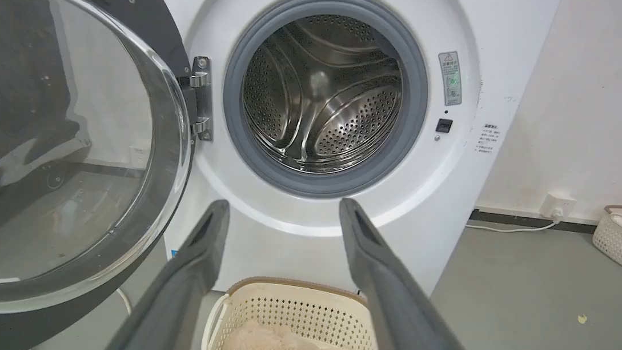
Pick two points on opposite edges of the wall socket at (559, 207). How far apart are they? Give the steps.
Actual span ≈ 11.0 cm
Edge pixels: (544, 200), (570, 213)
Span in the image = √((570 - 544)² + (213 - 200)²) = 29 px
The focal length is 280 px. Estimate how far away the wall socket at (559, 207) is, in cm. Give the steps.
Distance = focal length × actual span / span in the image = 280 × 11.0 / 29 = 106.2 cm
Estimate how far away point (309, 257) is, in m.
0.595
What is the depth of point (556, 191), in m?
1.031
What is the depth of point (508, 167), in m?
1.005
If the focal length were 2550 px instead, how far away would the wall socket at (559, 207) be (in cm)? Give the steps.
Distance = focal length × actual span / span in the image = 2550 × 11.0 / 29 = 967.2 cm
